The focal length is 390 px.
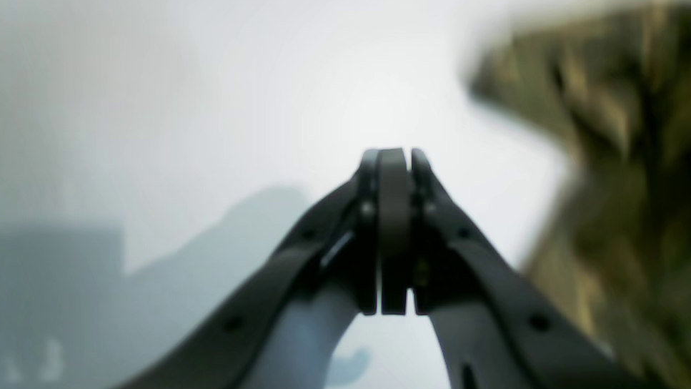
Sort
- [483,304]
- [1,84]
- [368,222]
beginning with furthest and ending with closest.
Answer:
[1,84]
[368,222]
[483,304]

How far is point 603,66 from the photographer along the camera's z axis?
0.204 m

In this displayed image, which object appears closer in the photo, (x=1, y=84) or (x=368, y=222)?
(x=368, y=222)

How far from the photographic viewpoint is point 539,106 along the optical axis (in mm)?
202

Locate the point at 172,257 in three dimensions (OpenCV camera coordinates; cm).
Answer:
(-7.4, 2.7, 17.8)

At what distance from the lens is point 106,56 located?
0.176m

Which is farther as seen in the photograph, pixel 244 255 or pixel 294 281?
pixel 244 255

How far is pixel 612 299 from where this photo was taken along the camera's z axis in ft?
0.705

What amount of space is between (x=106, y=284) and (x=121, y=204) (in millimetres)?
34

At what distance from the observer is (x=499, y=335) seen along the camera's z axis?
0.060 meters

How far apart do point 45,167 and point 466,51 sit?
0.641ft

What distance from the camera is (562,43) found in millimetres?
201

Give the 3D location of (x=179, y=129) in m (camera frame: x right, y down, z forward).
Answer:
(-0.071, -0.028, 0.178)

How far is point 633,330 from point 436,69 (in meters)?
0.196

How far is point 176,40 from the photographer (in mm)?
179

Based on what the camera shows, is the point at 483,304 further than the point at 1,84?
No

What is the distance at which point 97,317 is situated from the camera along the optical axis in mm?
174

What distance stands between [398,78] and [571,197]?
119 mm

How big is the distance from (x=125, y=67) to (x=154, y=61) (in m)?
0.012

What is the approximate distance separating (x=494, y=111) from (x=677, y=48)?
0.387 feet

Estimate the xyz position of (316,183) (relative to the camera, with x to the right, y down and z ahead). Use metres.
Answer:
(-0.013, -0.005, 0.186)

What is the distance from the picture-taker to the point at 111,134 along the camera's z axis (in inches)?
6.87

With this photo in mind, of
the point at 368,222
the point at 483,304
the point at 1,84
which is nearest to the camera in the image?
the point at 483,304
